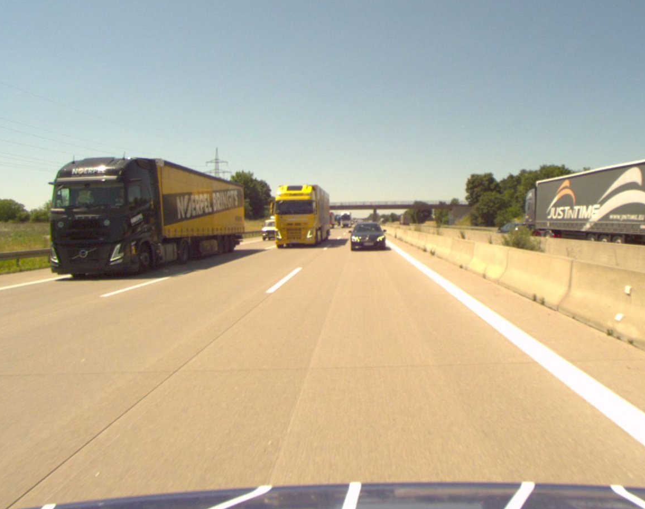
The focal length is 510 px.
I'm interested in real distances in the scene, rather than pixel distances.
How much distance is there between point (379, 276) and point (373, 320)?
6219 mm

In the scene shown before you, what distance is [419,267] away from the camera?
17144 millimetres

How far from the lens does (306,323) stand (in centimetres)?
843

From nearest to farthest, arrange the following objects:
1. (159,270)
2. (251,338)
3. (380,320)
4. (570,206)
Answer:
(251,338) < (380,320) < (159,270) < (570,206)

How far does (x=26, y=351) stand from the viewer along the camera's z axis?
7379 millimetres

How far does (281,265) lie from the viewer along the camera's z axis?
1960cm

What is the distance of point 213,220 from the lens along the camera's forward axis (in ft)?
81.6

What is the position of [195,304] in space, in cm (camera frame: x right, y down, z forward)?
(-264, 102, 1098)

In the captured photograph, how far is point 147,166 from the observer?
17480mm

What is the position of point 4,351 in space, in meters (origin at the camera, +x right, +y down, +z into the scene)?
(-4.34, 1.32, 7.38)

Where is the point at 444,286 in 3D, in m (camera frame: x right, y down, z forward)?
(2.95, 0.76, 12.18)

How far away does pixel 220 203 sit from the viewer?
85.8ft

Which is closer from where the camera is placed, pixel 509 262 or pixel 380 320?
pixel 380 320

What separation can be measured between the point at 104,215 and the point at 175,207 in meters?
4.07

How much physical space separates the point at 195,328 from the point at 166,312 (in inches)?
72.4

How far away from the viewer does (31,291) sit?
46.9 ft

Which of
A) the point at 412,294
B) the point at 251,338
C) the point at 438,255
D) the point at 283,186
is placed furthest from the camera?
the point at 283,186

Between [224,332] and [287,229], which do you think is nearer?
[224,332]

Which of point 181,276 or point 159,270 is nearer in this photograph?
point 181,276

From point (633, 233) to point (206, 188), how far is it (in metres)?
18.9

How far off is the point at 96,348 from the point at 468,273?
1037cm

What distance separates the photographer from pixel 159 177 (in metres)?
18.4

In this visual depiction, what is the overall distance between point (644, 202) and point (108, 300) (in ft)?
65.3
